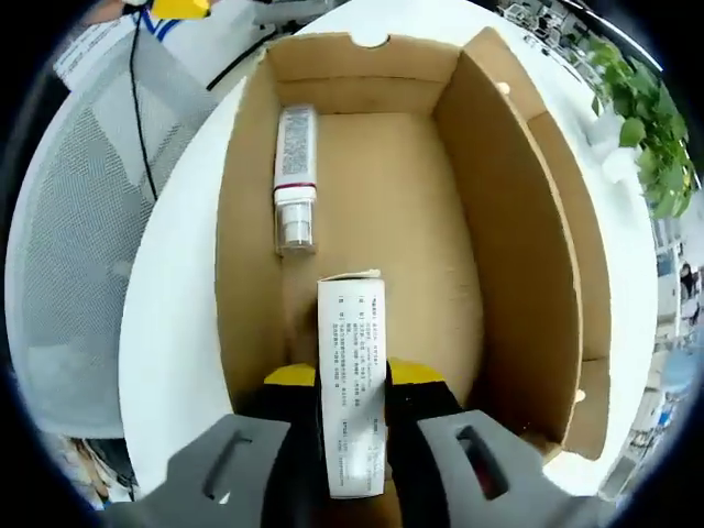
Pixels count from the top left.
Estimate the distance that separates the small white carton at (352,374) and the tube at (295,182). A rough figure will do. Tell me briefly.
approx 5 inches
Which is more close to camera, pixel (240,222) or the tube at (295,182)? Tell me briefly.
Should be pixel (240,222).
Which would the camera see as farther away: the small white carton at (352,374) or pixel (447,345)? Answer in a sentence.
Pixel (447,345) is further.
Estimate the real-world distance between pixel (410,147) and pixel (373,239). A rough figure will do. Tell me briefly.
4 inches or so.
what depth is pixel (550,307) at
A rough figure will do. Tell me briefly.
Estimated at 4 inches.
